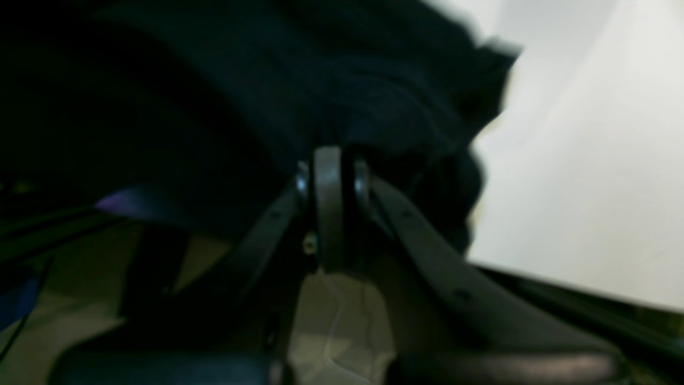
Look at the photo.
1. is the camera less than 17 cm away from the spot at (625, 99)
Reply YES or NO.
NO
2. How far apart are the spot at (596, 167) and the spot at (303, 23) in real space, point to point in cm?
27.9 cm
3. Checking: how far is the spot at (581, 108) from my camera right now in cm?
25.3 cm
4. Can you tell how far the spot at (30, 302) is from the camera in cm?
29.4 cm
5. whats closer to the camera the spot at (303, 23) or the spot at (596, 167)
The spot at (303, 23)
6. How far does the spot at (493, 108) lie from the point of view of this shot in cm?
22.6 cm
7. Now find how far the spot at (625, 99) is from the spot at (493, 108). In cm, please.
15.0 cm
